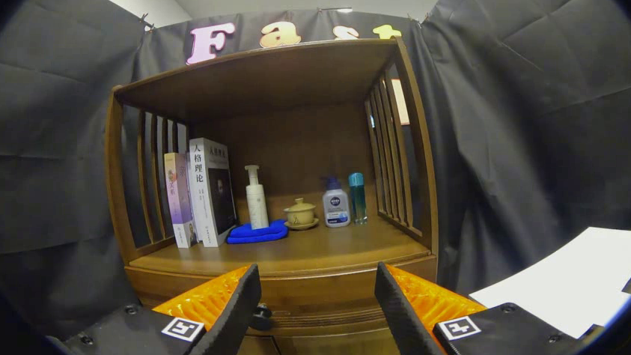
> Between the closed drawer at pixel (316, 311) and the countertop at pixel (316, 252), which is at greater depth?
The countertop is more distant.
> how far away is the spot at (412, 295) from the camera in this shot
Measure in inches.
3.9 in, roughly.
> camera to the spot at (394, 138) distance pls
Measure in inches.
Approximately 17.9 in.
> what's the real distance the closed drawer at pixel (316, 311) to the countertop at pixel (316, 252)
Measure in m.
My estimate is 0.123 m.
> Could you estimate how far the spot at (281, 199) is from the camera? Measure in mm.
The spot at (281, 199) sits about 686 mm away.
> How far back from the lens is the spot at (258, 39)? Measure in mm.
Its depth is about 1344 mm.
